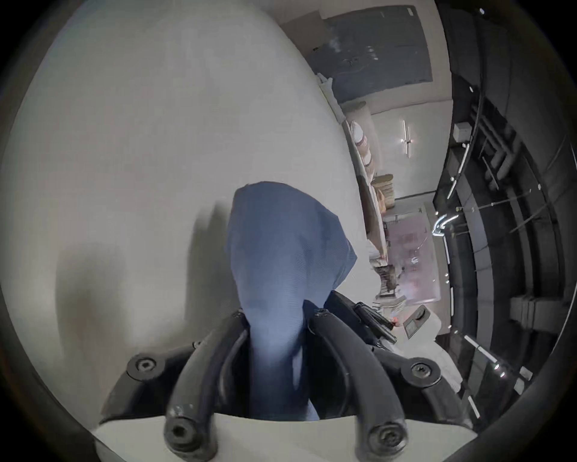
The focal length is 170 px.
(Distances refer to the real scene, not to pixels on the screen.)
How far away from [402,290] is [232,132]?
7288 mm

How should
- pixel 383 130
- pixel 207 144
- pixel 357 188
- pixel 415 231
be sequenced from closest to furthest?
pixel 207 144 → pixel 357 188 → pixel 383 130 → pixel 415 231

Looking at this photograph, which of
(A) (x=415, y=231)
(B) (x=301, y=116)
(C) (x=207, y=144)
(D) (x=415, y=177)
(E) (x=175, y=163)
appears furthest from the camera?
(A) (x=415, y=231)

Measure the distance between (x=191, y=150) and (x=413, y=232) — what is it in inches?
289.80

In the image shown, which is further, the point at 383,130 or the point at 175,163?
the point at 383,130

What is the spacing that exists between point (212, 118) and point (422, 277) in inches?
279.57

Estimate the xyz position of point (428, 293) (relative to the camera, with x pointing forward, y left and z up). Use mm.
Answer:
(4469, -4961, -2238)

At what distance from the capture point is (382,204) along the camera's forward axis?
4.738m

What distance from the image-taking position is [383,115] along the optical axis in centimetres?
236.4

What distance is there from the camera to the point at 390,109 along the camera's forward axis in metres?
2.197

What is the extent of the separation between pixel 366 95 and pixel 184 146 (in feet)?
10.642

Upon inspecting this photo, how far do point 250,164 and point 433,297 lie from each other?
22.932 ft

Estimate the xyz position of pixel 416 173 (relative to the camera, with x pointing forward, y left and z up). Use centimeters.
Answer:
(370.0, -351.5, 157.3)

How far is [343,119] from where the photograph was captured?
93.4 cm

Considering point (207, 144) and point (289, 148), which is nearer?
point (207, 144)

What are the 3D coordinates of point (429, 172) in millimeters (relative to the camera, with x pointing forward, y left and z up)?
(3531, -3912, 1631)

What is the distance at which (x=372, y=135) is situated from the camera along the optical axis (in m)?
2.653

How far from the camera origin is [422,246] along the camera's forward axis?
5.137 metres

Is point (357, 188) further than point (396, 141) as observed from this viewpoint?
No

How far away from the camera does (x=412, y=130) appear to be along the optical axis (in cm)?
250.6

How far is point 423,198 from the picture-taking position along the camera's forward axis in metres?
4.807

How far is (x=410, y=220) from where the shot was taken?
226.69 inches

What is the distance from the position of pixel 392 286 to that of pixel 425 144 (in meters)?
5.258
